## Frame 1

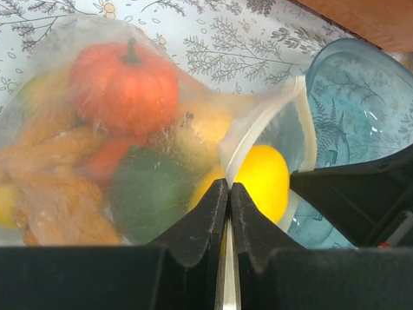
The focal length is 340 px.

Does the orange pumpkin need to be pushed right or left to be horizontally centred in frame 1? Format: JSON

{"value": "right"}

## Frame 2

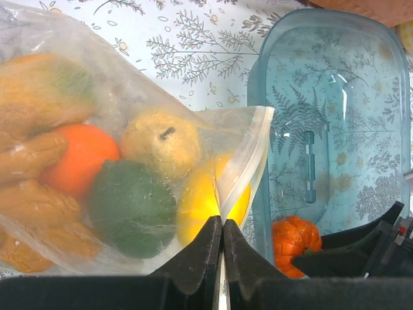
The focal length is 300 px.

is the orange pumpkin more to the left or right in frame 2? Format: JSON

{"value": "right"}

